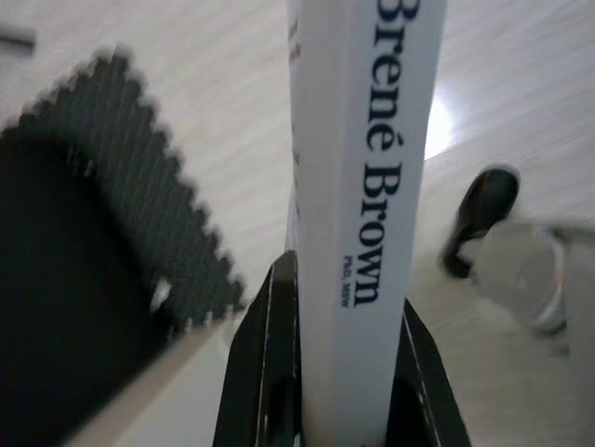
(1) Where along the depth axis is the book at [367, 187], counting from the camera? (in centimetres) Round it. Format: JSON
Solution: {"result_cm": 5}
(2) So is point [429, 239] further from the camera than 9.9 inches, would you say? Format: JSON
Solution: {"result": true}
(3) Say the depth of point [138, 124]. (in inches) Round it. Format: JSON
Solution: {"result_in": 28}
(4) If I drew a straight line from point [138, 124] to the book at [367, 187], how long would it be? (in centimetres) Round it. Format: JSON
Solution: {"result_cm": 74}
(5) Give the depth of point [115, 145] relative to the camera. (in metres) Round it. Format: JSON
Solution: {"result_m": 0.72}
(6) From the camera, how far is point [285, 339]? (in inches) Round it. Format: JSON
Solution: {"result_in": 3}
